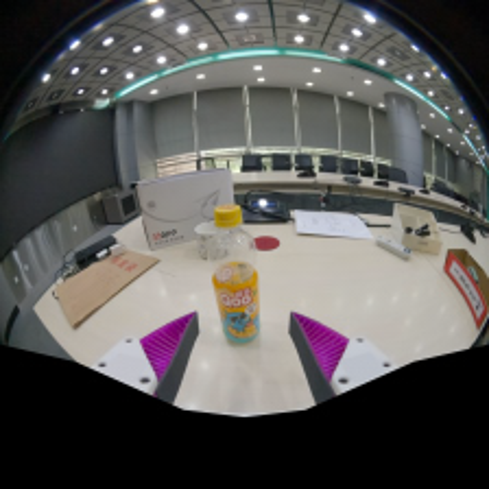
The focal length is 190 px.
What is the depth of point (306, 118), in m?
4.320
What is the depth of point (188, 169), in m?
4.858
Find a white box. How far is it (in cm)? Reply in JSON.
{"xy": [171, 208], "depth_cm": 55.7}
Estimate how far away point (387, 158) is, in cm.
462.5
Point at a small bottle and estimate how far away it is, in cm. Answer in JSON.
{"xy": [232, 252], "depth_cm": 20.6}
